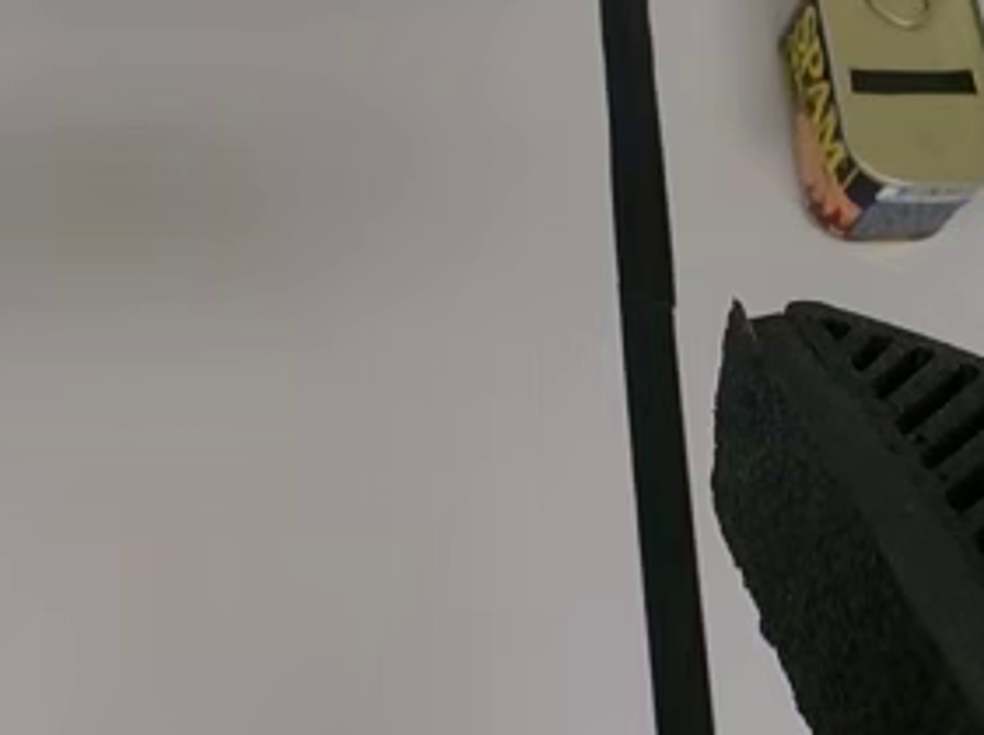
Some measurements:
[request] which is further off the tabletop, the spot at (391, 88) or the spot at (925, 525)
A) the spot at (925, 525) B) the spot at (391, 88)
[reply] A)
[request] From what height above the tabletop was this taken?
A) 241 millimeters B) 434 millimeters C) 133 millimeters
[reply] B)
